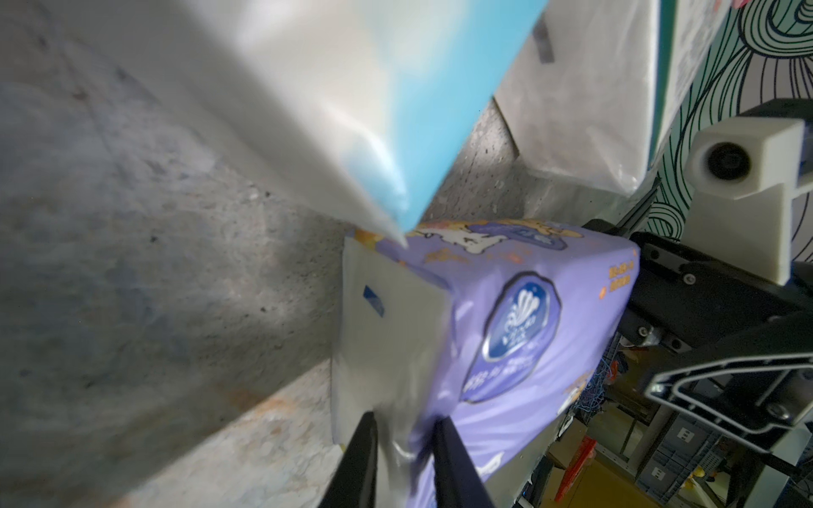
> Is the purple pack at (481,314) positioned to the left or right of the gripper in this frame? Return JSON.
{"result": "right"}
